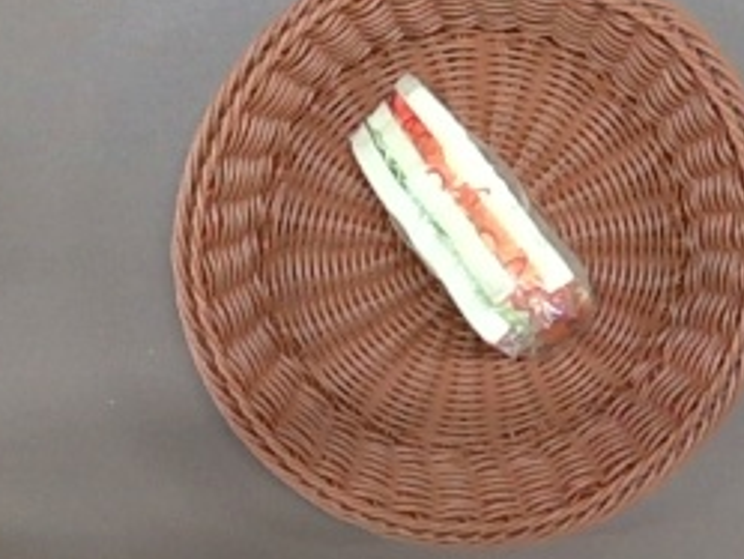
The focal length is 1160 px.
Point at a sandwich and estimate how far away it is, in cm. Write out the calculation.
Pixel: (464, 216)
Edges: (417, 253), (508, 180)
Span in the image = sqrt((508 - 417)^2 + (253 - 180)^2) = 117 px
Real span: about 5.1 cm
Depth = focal length * real span / span in the image = 1160 * 5.1 / 117 = 50.6 cm
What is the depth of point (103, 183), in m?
0.60
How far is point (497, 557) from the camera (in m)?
0.65
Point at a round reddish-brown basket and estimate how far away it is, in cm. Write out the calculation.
Pixel: (300, 363)
Edges: (259, 460), (695, 24)
Span in the image = sqrt((695 - 259)^2 + (460 - 24)^2) = 617 px
Real span: about 29.3 cm
Depth = focal length * real span / span in the image = 1160 * 29.3 / 617 = 55.1 cm
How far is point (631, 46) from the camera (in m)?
0.55
